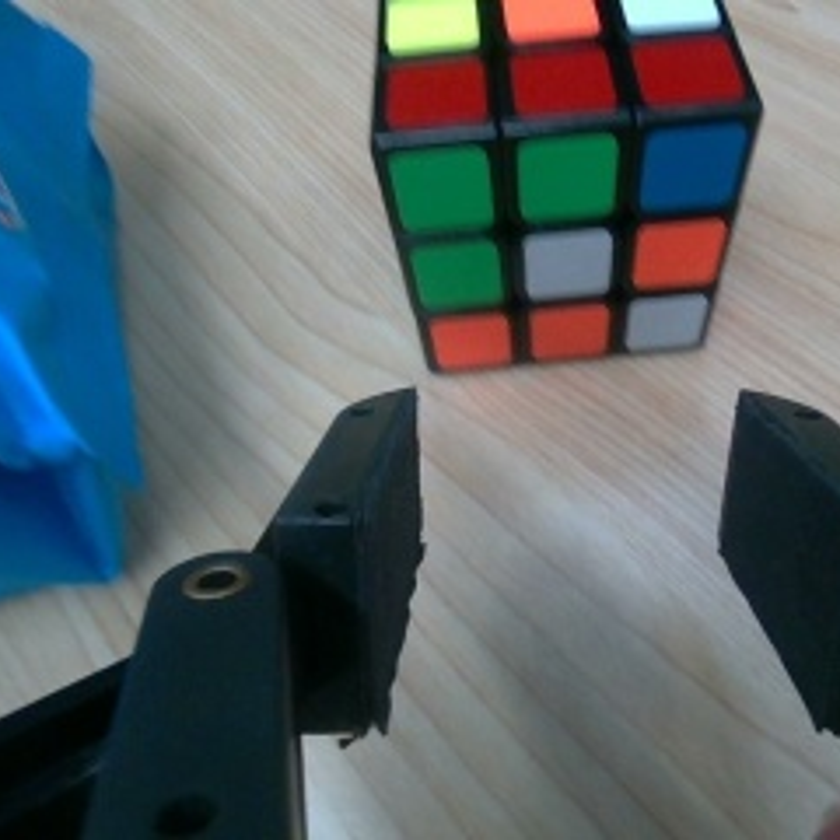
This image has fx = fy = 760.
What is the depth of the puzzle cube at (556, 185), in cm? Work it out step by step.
Actual size ~ 5.5 cm
Edges: (379, 185), (743, 185)
Size in pixels = 743 - 379 = 364 px
Distance = focal length * actual size / size in pixels = 760 * 5.5 / 364 = 11.5 cm
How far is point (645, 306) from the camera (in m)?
0.138
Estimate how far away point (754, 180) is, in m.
0.177
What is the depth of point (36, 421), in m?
0.095
